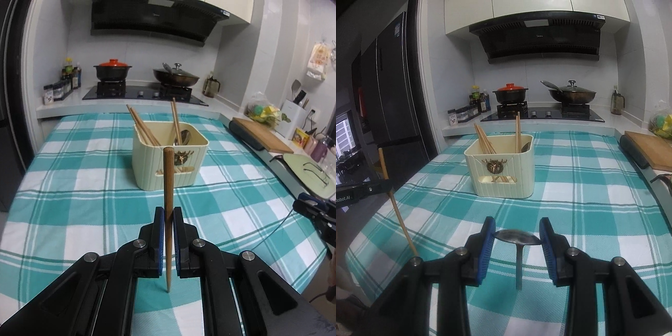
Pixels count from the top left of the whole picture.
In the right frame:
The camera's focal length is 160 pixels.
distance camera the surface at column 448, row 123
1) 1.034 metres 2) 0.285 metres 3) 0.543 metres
1
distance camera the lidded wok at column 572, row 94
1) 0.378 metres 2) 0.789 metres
2
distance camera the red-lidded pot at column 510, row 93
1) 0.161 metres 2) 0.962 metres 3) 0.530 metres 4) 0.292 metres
2
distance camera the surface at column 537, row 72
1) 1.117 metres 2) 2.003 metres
1
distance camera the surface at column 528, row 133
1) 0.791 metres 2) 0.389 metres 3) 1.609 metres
1
